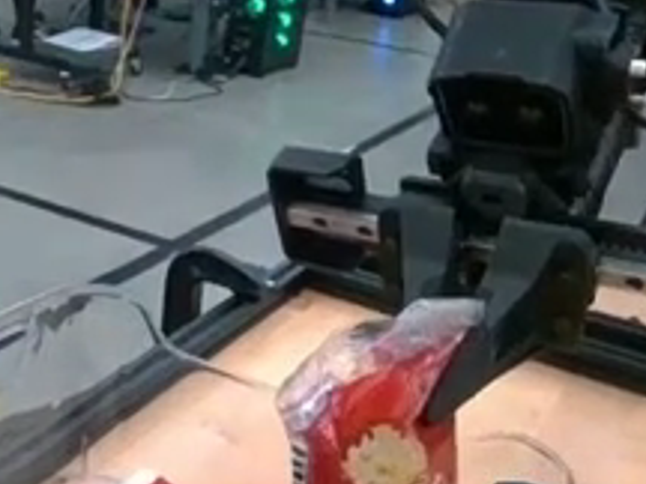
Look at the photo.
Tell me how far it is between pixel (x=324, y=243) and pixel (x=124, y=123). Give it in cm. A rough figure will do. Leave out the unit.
394

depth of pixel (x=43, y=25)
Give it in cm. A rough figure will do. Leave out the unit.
510

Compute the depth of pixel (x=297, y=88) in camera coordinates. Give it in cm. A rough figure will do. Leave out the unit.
507

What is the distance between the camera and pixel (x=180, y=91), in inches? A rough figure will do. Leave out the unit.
188

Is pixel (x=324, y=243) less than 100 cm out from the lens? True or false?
True

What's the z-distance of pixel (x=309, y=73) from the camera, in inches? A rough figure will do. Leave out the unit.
211

